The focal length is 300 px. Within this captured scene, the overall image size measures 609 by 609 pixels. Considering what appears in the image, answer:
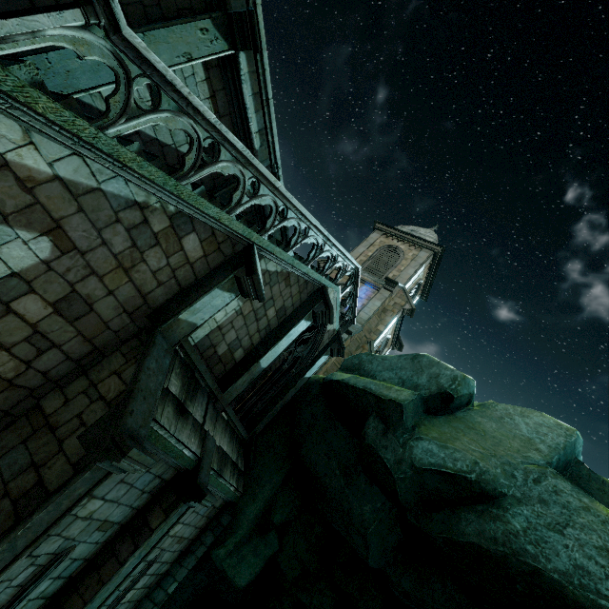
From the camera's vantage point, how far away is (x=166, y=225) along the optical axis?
4.84 meters

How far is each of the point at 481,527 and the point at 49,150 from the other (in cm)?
919

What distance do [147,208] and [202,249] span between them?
4.13ft

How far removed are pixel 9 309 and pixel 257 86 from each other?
6993mm

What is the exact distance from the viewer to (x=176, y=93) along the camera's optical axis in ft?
13.0

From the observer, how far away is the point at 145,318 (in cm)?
534

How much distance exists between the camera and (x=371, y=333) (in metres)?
18.0

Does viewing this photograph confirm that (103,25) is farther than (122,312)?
No

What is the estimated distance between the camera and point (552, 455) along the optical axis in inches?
259

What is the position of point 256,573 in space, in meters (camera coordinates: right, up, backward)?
(-1.49, -8.31, -9.41)

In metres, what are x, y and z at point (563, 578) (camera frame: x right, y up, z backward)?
(4.19, -4.42, -4.92)

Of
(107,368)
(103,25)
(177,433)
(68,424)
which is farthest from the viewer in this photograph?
(177,433)

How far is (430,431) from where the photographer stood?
7.50 meters

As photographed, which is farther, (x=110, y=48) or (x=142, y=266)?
(x=142, y=266)

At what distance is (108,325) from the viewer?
4.88 m

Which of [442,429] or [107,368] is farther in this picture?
[442,429]

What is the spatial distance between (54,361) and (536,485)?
29.1 feet

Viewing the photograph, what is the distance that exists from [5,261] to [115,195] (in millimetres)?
1448

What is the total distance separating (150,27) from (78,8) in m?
3.12

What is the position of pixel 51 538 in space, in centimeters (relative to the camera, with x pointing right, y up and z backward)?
(-389, -360, -469)

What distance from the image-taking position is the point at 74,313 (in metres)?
4.39

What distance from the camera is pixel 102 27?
10.3 feet

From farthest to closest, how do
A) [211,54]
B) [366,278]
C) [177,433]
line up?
[366,278]
[211,54]
[177,433]
